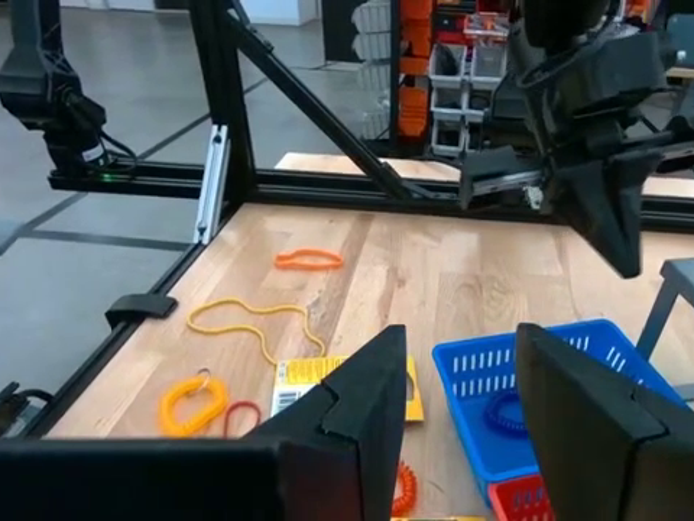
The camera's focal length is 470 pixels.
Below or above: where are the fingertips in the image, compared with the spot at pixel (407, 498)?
above
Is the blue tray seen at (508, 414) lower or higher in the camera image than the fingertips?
lower
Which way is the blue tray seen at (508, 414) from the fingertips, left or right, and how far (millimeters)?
right 61 mm
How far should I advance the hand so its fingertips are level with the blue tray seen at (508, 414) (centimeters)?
approx. 20.1 cm
